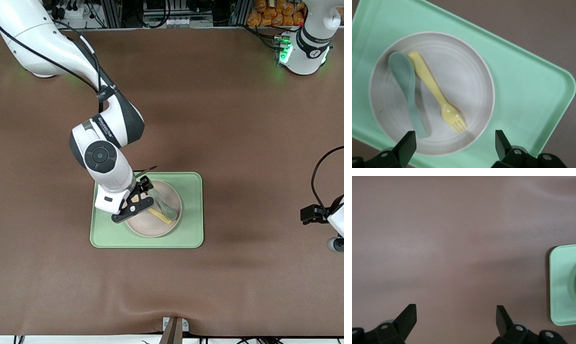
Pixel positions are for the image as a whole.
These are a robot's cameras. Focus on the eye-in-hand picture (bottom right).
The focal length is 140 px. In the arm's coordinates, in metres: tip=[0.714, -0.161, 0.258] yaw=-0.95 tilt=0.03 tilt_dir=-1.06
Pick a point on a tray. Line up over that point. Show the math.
Tray: pixel (563, 284)
Where the gripper would land: (459, 273)
Gap right in the image: about 0.339 m
Gap up in the image: about -0.045 m
Image right, in the arm's axes = (cos(yaw), sin(yaw)) = (cos(-0.95), sin(-0.95)) = (0.582, -0.813)
Image up, in the arm's axes = (-sin(yaw), cos(yaw)) = (0.813, 0.582)
Move = gap right * image right + gap up * image up = 0.339 * (0.582, -0.813) + (-0.045) * (0.813, 0.582) = (0.161, -0.302) m
Goal = tip + move = (0.714, -0.161) + (0.161, -0.302) = (0.875, -0.463) m
Distance to move = sqrt(0.161^2 + (-0.302)^2) = 0.342 m
Lined up already (within 0.02 m)? 0.342 >= 0.02, so no
